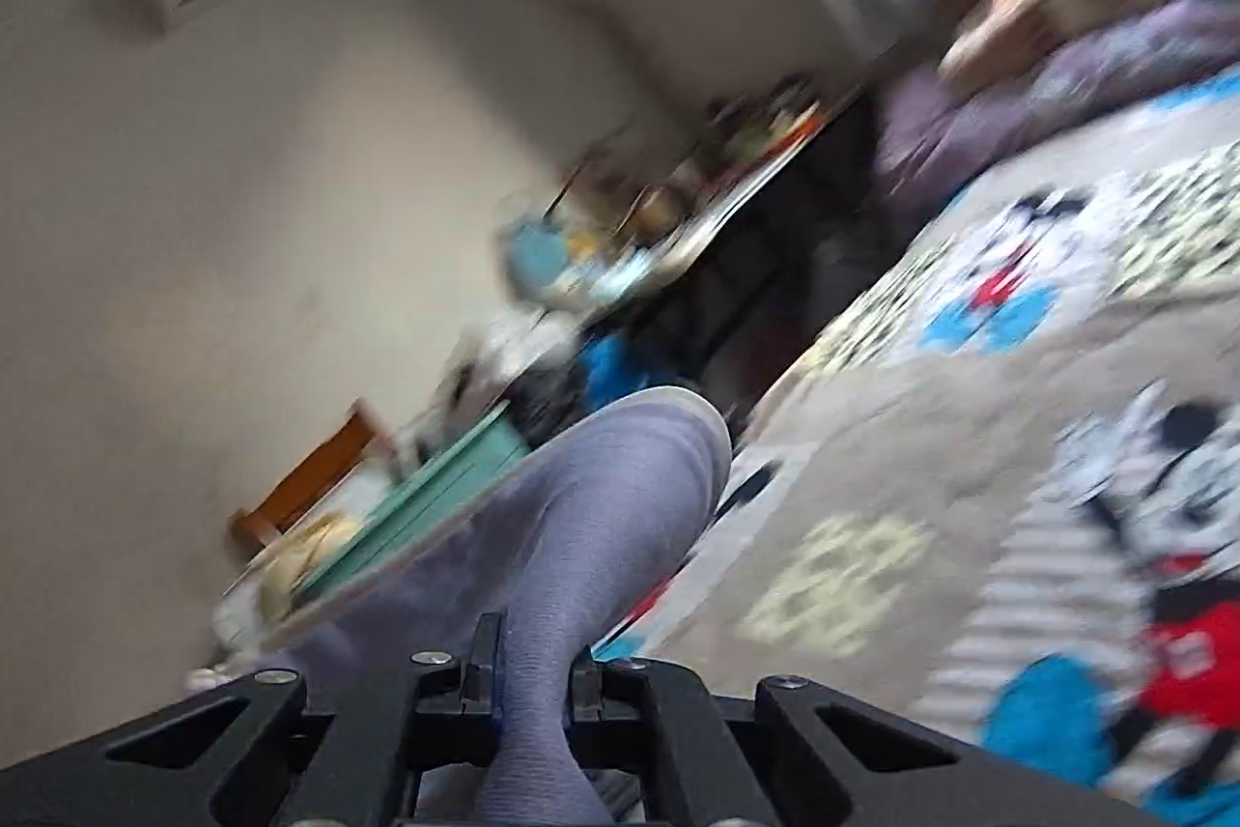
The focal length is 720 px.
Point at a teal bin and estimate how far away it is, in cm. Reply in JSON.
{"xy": [459, 472], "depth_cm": 127.2}
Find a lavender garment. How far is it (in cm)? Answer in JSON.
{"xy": [936, 145], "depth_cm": 112.1}
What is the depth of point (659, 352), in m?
1.508
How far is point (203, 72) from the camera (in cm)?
161.1
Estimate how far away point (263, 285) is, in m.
1.635
